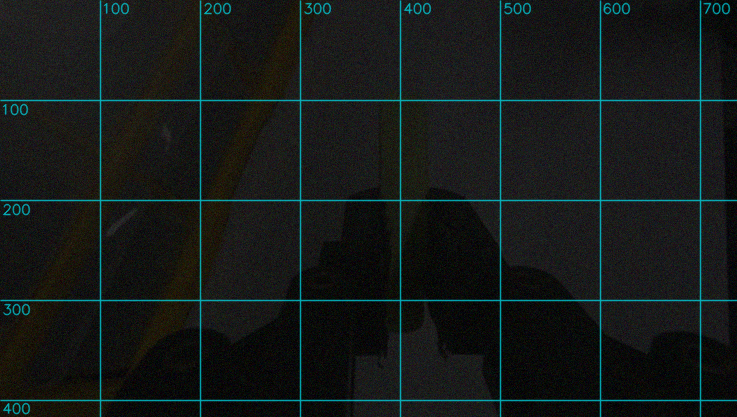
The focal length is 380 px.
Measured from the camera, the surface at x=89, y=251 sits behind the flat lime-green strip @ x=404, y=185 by 9.4 centimeters.
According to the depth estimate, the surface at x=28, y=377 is 18.0 centimeters from the camera.
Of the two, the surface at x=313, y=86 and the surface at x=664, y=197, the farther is the surface at x=313, y=86.
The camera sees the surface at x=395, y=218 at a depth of 10.4 centimeters.
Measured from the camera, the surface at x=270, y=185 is 32.3 centimeters away.
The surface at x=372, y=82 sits 34.8 centimeters from the camera.
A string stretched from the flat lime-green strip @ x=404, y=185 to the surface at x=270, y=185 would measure 23.9 centimeters.
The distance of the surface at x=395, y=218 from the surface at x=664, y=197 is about 28.0 centimeters.
